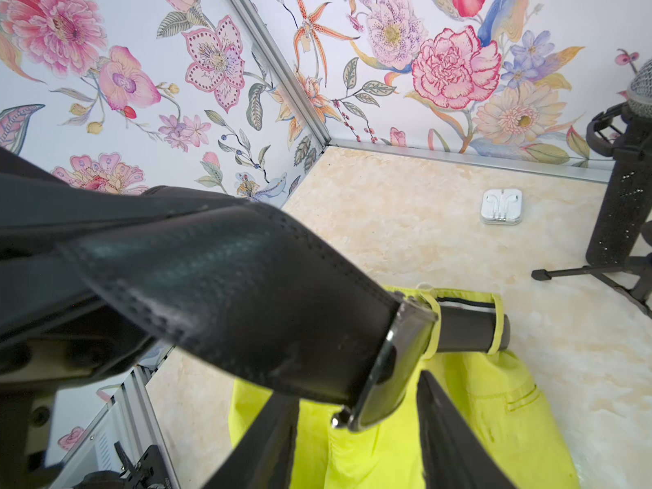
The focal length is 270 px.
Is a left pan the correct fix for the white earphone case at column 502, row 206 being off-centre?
No
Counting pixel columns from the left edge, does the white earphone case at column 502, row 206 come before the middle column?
No
